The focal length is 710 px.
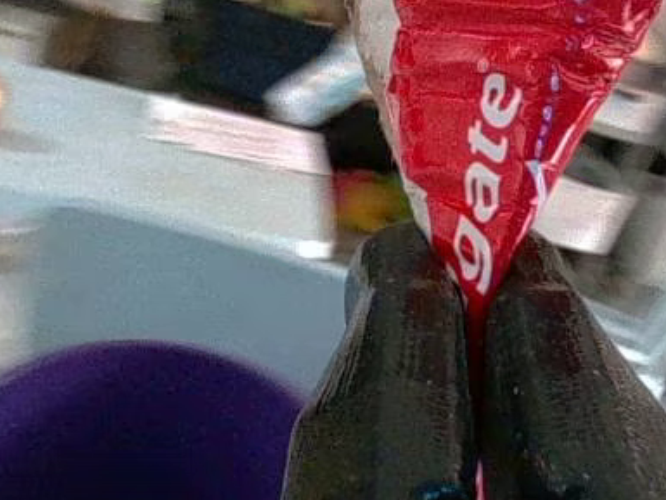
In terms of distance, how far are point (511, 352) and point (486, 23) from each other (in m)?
0.038

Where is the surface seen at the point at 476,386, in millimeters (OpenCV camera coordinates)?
(15, 14, 73)

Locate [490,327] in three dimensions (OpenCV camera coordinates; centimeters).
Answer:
(1.6, 0.8, 7.2)

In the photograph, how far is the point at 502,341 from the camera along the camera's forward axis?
69 millimetres

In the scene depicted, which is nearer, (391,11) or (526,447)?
(526,447)

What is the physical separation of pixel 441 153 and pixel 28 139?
1140 mm

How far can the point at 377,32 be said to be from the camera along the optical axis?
0.295 feet

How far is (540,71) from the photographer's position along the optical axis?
0.248 ft

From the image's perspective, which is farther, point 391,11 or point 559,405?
point 391,11

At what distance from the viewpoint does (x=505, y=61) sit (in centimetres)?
7.7

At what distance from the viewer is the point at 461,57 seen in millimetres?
80

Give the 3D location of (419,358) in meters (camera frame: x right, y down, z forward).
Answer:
(0.008, 0.010, 0.065)

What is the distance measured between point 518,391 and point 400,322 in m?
0.013

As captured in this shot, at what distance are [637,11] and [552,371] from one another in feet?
0.139

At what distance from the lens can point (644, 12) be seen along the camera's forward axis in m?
0.075

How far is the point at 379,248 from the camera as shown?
83 millimetres

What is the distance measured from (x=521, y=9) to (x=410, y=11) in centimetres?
1.4

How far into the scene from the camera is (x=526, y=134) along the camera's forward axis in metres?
0.076

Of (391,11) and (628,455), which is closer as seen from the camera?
(628,455)

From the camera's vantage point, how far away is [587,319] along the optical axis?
0.069 m
